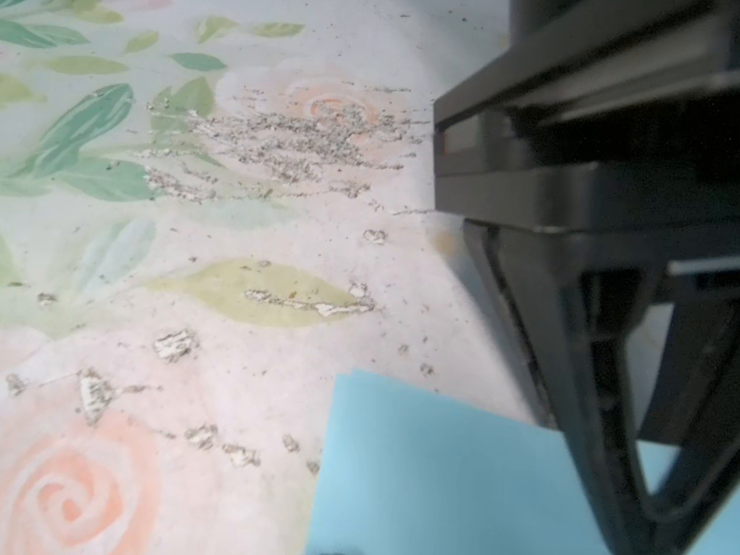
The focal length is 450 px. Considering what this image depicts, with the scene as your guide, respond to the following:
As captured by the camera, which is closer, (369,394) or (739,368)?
(739,368)

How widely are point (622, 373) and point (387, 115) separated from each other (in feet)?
0.508

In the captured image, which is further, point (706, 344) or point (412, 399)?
point (412, 399)

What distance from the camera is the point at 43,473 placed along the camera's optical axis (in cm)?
9.5

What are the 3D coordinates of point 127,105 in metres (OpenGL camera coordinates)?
(-0.104, 0.068, -0.186)

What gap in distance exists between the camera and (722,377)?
0.101m

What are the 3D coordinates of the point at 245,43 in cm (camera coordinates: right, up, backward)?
(-6.5, 11.1, -23.3)

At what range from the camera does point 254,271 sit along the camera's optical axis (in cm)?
14.5

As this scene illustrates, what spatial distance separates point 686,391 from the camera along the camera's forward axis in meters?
0.108

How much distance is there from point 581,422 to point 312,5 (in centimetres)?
25.9

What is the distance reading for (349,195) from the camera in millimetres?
176

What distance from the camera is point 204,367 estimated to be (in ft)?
0.395

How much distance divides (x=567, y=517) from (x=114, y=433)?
0.372 ft

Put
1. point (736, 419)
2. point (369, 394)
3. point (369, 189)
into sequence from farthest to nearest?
point (369, 189) > point (369, 394) > point (736, 419)

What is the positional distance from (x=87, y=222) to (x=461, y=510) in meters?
0.142

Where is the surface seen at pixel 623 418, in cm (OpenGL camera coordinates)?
(4.9, -2.7, -9.6)

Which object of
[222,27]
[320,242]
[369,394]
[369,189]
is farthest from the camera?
[222,27]

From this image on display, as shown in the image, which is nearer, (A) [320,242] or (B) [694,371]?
(B) [694,371]

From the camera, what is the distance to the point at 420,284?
0.155 meters

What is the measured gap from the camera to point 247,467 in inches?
4.19

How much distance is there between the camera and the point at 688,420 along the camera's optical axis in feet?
0.353

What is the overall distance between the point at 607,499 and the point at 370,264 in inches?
3.52

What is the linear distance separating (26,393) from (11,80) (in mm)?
147
